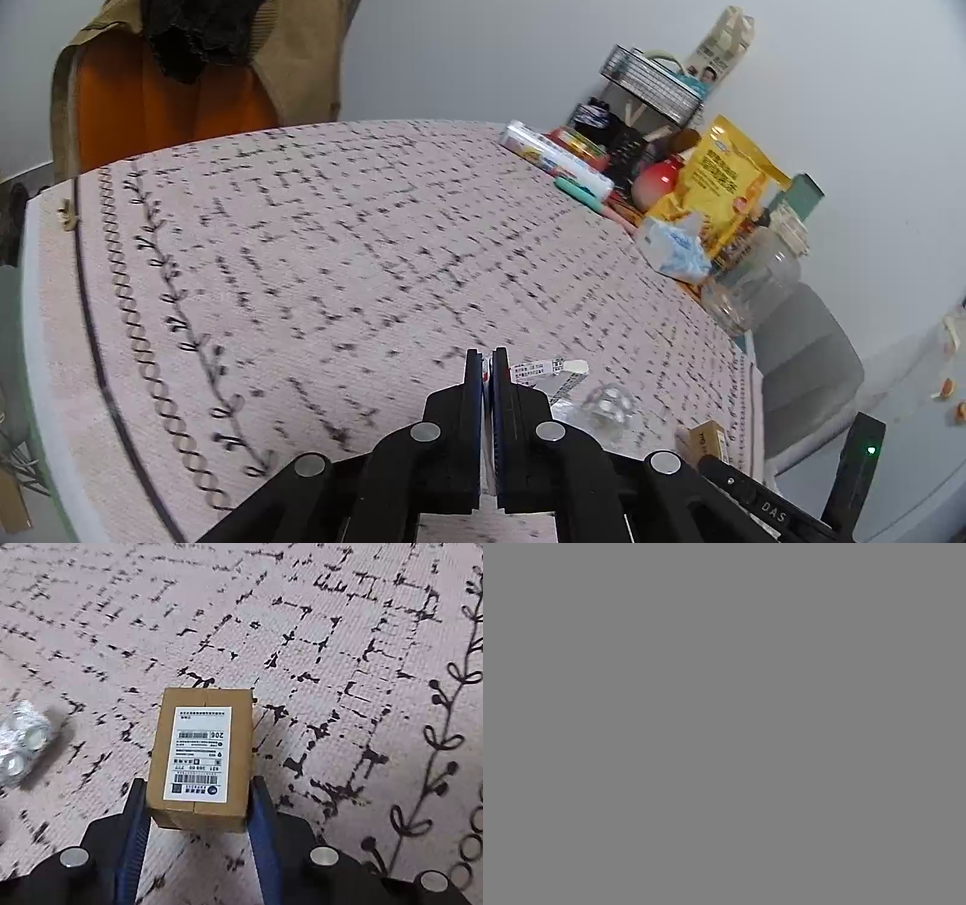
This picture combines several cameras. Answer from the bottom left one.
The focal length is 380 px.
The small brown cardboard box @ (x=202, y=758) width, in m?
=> I'd put it at 0.035 m.
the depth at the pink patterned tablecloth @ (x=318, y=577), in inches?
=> It's roughly 8.4 in from the lens.
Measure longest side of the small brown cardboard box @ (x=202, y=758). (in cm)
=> Roughly 5.3 cm at its longest.
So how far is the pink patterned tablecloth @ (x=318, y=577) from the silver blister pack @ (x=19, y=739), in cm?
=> Around 19.2 cm.
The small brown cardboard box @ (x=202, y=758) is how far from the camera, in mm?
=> Roughly 126 mm.
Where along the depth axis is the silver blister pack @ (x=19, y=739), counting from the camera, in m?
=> Maybe 0.173 m.
